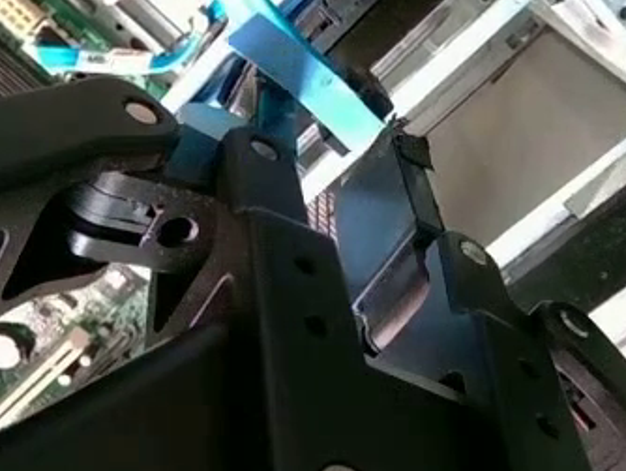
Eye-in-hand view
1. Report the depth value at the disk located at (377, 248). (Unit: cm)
13.7 cm.
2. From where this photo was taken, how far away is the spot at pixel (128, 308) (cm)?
37.0 cm.
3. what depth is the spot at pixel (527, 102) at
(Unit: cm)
26.4 cm.
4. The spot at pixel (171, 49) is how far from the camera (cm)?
26.0 cm.
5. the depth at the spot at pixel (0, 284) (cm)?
9.3 cm.
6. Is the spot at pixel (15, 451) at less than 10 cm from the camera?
Yes.
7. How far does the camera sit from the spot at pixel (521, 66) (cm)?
29.2 cm.
